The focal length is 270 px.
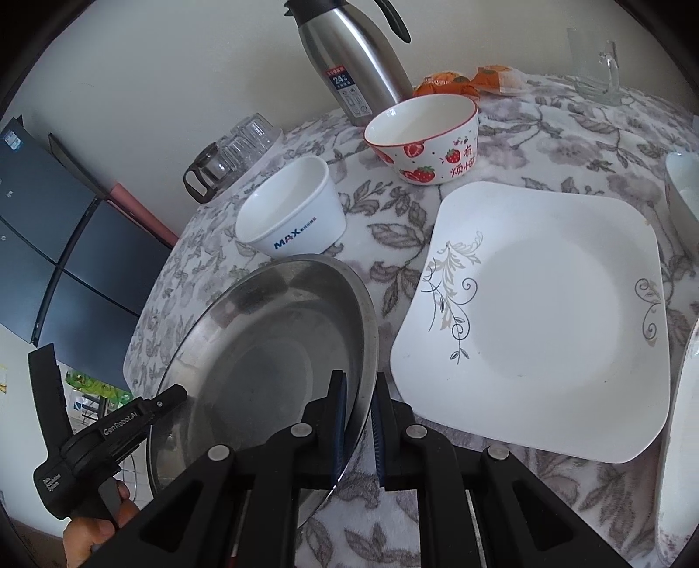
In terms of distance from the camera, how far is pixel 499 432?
107 millimetres

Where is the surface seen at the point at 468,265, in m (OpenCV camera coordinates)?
(0.077, -0.029, 0.168)

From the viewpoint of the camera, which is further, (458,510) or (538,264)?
(538,264)

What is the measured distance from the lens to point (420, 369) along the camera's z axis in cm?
13.9

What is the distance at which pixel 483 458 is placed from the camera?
0.065 m

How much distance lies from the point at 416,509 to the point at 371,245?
0.206 m

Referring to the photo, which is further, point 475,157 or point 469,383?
point 475,157

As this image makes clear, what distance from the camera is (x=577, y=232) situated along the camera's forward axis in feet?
0.435

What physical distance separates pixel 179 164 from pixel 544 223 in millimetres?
1127

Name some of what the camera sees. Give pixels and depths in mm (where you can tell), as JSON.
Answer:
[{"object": "strawberry bowl", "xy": [424, 136]}, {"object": "glass mug", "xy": [594, 70]}, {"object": "white MAX bowl", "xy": [293, 210]}, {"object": "steel thermos jug", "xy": [350, 57]}, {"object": "square white plate", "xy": [538, 319], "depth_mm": 135}]

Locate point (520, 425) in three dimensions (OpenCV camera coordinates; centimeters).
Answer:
(8.4, 5.9, 10.8)

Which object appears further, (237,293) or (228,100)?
(228,100)

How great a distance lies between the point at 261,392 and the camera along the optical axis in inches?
7.30

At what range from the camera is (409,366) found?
0.140 meters

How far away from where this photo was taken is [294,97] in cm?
48.5

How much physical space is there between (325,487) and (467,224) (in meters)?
0.176

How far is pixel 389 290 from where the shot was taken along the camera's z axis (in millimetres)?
201

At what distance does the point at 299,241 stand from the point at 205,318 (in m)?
0.118
